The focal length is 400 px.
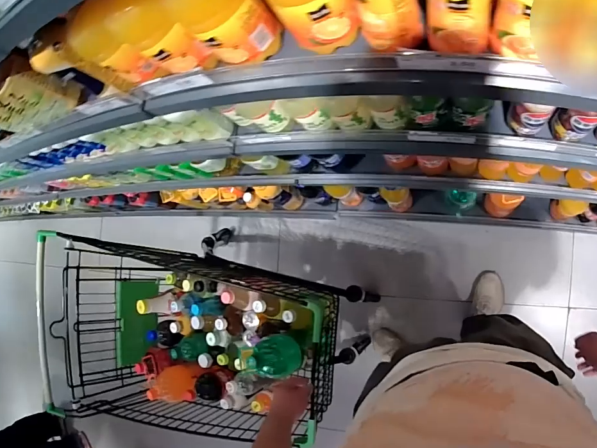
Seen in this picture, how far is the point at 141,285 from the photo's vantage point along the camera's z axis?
1145 millimetres

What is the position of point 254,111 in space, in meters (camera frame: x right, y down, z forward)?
(-0.083, -0.190, 0.660)

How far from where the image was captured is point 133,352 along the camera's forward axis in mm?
1087

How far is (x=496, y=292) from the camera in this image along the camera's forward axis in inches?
49.34

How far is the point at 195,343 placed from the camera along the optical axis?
1.101 m

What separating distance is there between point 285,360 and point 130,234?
1357 millimetres

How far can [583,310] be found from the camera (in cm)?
118.7

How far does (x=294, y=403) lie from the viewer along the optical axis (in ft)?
2.254

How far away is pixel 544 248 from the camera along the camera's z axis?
4.155ft

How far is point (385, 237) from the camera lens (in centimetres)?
143.5

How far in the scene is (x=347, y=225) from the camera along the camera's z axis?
1.495 meters

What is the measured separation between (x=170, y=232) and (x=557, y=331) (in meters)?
1.713

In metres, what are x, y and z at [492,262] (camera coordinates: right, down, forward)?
(0.713, 0.134, 1.326)

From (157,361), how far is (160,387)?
0.094 meters

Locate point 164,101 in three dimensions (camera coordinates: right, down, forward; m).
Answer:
(-0.202, -0.176, 0.531)

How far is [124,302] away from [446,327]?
3.555ft

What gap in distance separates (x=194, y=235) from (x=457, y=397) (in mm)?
1502
